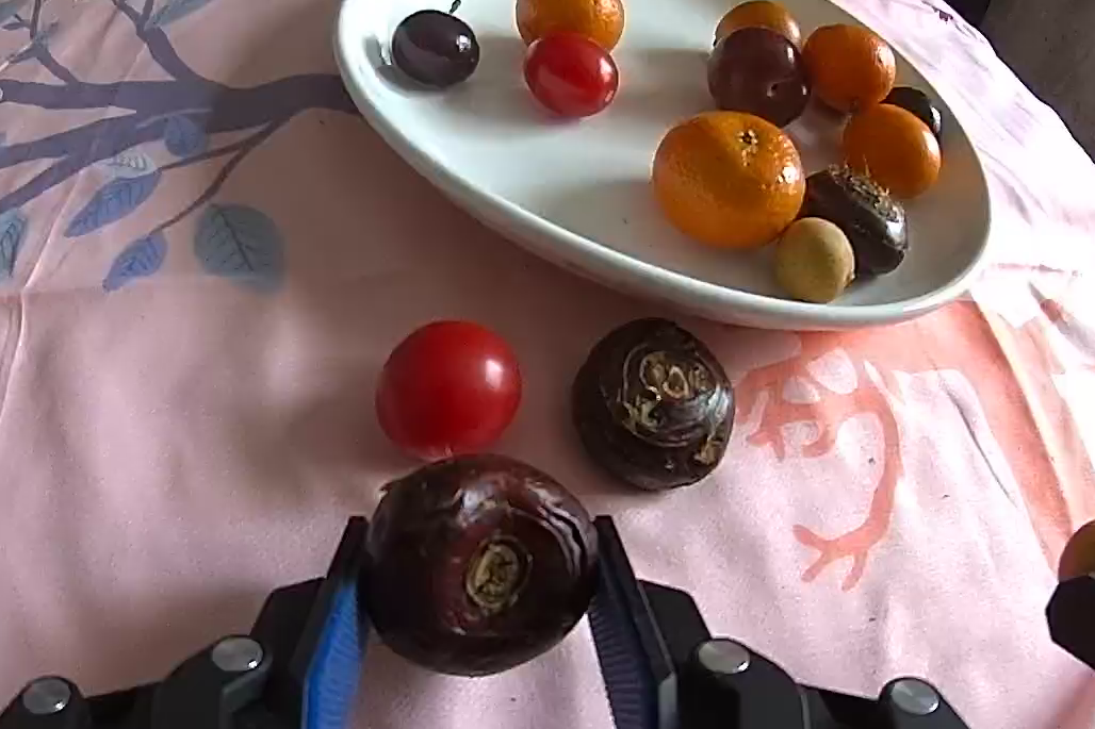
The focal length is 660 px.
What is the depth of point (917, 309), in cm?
14.5
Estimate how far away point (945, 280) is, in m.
0.16
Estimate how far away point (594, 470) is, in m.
0.15
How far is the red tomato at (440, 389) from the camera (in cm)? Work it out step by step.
Physical size ≈ 3.1 cm
Edges: (376, 389), (522, 389)
Apparent size = 522 - 376 = 146 px
Depth = focal length * physical size / apparent size = 660 * 3.1 / 146 = 14.0 cm
